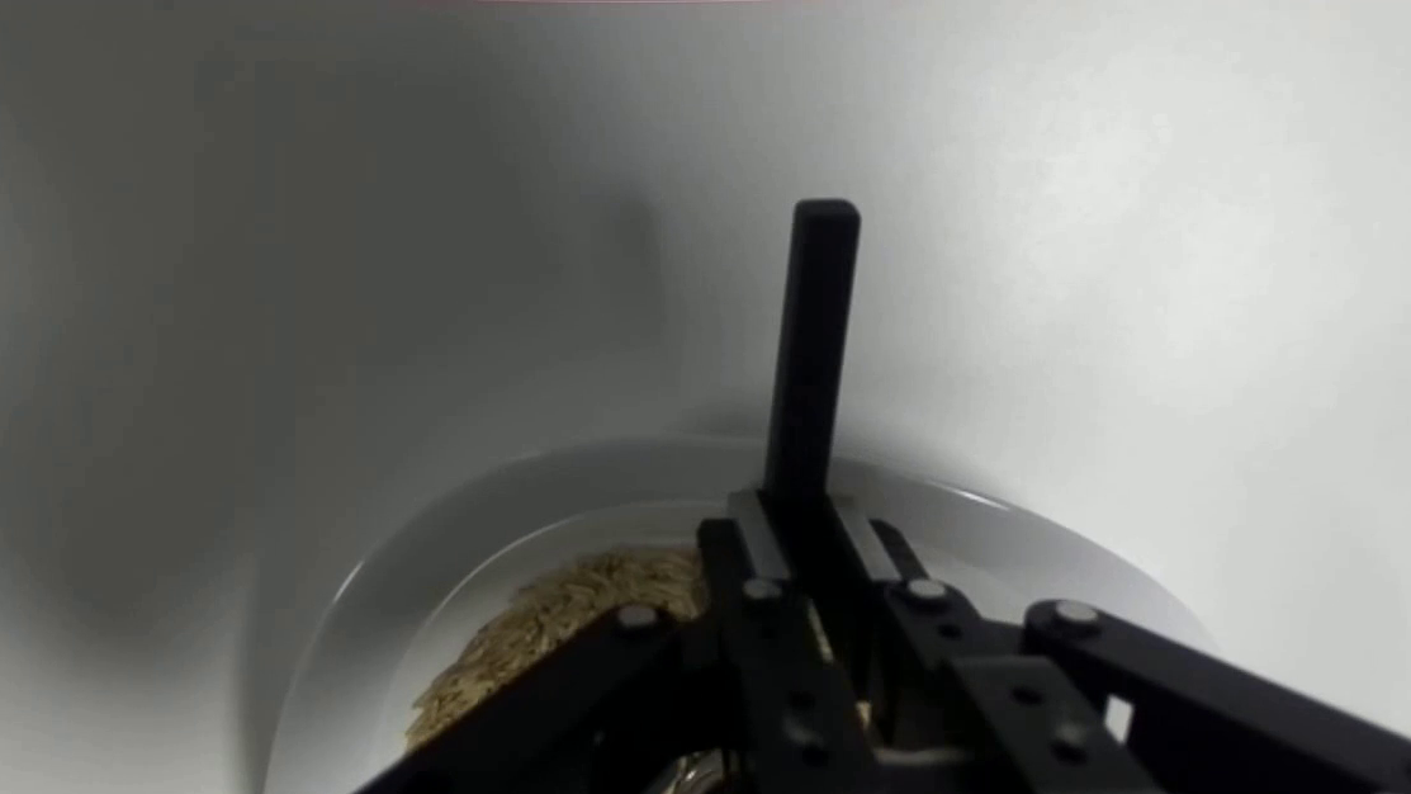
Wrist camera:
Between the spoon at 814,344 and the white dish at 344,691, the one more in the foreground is the spoon.
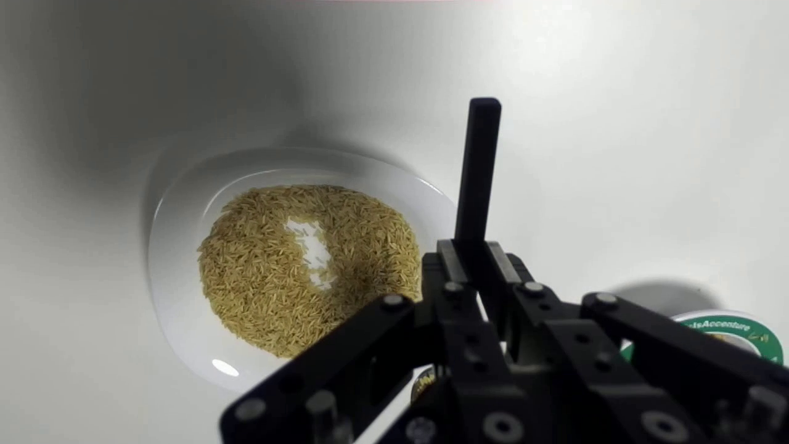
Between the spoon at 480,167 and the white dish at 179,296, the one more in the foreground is the spoon.
